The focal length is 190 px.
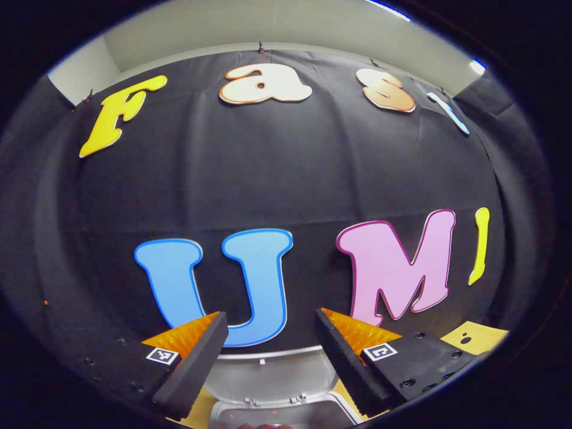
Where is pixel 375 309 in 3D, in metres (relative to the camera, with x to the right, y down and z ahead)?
(0.210, 0.242, 0.352)

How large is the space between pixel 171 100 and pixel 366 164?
1.849ft

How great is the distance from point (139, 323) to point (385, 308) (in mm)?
629

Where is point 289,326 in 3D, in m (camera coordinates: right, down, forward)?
(0.014, 0.269, 0.342)

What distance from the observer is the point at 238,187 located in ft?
1.213

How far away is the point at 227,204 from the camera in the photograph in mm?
363

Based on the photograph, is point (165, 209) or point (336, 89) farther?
point (336, 89)

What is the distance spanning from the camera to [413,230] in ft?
1.220

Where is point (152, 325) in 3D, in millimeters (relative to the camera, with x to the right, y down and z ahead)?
(-329, 317, 313)

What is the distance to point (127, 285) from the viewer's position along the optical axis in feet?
1.038

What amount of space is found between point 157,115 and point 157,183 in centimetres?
24.9

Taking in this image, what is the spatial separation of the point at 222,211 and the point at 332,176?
239mm

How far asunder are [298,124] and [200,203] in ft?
0.979

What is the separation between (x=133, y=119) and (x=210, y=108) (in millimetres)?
265

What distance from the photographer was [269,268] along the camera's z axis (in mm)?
349

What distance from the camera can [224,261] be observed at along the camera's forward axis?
0.346 meters

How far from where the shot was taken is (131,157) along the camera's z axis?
0.351m

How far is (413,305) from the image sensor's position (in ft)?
1.171

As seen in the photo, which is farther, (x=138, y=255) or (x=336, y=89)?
(x=336, y=89)

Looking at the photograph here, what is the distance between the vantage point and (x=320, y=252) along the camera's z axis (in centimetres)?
36.1
